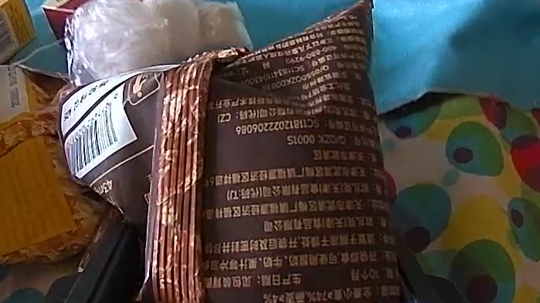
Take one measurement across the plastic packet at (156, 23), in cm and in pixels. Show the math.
Real size ≈ 7.1 cm
Opposite edges: (66, 44), (236, 5)
Size in the image = √((236 − 66)² + (44 − 5)²) = 174 px
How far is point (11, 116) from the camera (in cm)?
17.2
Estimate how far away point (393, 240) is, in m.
0.094
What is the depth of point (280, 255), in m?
0.087
